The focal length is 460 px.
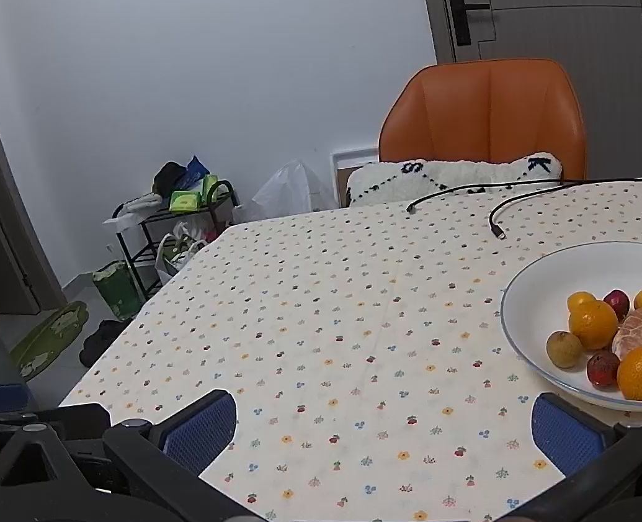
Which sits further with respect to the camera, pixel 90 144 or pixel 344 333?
pixel 90 144

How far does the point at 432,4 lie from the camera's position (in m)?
1.530

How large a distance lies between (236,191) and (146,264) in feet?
2.234

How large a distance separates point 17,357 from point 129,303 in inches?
33.72

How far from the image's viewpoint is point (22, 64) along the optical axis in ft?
6.994

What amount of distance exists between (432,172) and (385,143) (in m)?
0.153

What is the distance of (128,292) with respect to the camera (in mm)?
2245

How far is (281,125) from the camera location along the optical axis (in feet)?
6.381

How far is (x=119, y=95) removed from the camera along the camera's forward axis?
207.6cm

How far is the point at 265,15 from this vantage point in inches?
68.09

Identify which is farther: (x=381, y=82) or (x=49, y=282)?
(x=49, y=282)

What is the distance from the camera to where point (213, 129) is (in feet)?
6.694

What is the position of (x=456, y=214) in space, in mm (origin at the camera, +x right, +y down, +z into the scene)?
(179, -63, 595)

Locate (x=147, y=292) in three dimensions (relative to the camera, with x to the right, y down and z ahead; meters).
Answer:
(-0.948, 0.161, 2.396)

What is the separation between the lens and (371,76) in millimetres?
1747

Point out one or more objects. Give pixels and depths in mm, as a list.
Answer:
- floral tablecloth (356,333): 418 mm

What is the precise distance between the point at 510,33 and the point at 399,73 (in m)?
0.466

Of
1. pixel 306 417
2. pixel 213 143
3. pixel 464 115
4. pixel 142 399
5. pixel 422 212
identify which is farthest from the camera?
pixel 213 143
